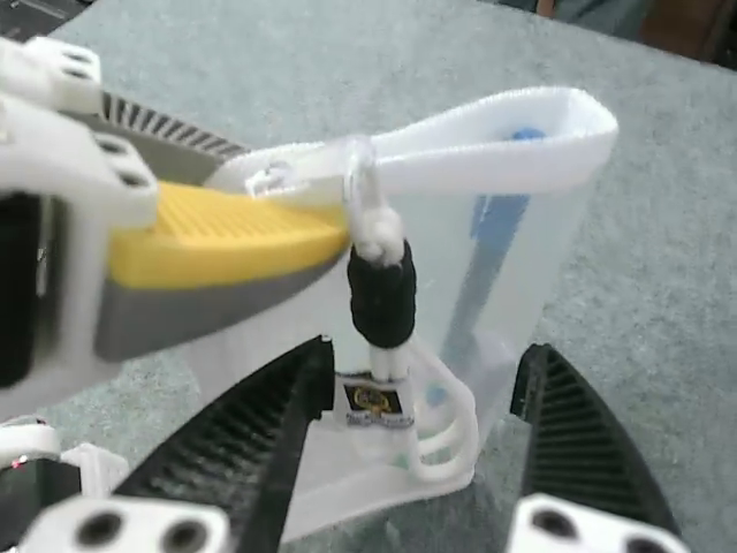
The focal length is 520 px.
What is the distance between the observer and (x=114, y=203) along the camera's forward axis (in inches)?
3.03

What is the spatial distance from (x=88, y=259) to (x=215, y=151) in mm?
58

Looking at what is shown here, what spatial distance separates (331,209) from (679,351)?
267 millimetres

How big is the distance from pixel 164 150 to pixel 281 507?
0.268 ft

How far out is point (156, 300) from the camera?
0.087m

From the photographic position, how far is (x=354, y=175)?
0.123m

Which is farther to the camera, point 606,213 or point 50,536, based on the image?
point 606,213

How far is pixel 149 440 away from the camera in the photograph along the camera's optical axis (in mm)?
327

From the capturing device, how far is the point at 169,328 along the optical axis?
93 millimetres

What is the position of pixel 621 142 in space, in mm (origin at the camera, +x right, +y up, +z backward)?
(188, 93, -380)

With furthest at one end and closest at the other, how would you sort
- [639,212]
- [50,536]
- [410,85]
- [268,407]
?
[410,85]
[639,212]
[268,407]
[50,536]

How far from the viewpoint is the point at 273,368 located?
11.6 cm

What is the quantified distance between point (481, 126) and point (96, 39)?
53.2 cm

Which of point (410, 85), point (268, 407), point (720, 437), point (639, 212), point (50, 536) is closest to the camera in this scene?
point (50, 536)

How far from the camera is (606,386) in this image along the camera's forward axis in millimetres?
300

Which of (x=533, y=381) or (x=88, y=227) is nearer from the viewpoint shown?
(x=88, y=227)

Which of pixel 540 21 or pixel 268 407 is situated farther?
pixel 540 21

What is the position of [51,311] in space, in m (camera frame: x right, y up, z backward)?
(-0.048, -0.006, -0.082)

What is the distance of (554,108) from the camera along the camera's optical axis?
0.524 feet

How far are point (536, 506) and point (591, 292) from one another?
0.278 m

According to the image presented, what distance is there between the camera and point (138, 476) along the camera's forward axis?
0.082m

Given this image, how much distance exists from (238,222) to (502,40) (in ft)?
1.375

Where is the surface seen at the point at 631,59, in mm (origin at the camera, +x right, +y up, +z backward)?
(215, 168, -417)
